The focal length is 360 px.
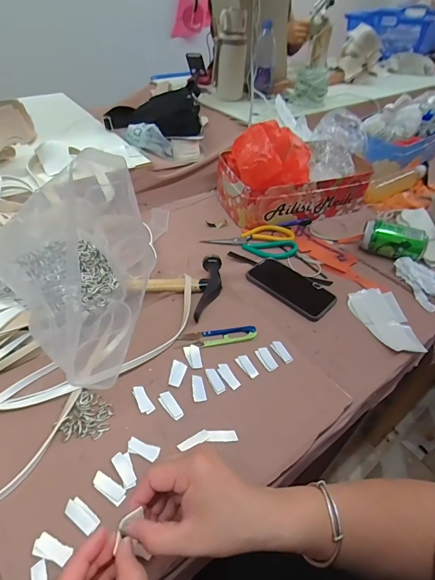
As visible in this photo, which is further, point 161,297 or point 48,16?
point 48,16

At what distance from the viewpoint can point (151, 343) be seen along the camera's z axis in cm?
52.0

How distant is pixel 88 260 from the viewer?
0.575 metres

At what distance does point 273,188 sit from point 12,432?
1.938ft

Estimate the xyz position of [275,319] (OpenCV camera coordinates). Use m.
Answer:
(0.092, 0.046, 0.578)

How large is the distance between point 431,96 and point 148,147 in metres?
0.968

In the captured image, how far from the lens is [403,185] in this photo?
88.9 cm

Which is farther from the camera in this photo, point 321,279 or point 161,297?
point 321,279

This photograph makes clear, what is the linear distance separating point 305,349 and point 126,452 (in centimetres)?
28.3

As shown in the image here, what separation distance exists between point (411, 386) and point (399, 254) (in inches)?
28.90

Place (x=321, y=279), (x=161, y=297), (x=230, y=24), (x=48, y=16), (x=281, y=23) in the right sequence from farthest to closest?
(x=48, y=16) > (x=281, y=23) > (x=230, y=24) > (x=321, y=279) > (x=161, y=297)

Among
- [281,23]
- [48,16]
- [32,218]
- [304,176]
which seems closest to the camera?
[32,218]

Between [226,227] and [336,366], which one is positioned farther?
[226,227]

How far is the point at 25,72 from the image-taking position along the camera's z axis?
5.261ft

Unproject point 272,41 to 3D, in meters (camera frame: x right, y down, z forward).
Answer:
(0.158, -0.715, 1.044)

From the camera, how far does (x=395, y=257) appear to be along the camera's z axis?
698 millimetres

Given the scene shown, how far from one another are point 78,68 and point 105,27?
0.205 m

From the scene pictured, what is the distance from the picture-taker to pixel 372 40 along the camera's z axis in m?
1.212

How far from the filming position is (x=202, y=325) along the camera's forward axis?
0.543 meters

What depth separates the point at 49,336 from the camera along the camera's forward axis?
0.413 metres

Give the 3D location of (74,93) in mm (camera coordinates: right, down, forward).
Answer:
(-665, -910, 1682)

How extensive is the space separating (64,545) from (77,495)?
0.042m

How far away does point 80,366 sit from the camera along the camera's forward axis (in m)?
0.460
